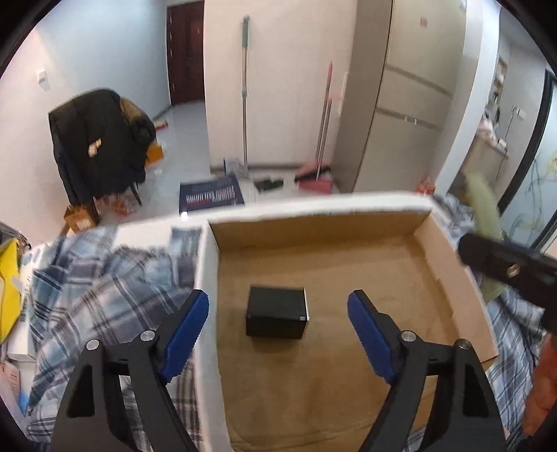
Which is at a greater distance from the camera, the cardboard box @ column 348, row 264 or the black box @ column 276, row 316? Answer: the cardboard box
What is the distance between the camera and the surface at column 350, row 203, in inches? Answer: 11.0 in
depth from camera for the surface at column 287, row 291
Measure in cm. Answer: 14.7 cm
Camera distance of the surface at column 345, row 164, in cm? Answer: 134.8 cm
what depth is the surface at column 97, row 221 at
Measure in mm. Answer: 1156 mm
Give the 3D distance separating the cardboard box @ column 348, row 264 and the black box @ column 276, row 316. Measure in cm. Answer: 9.7 cm
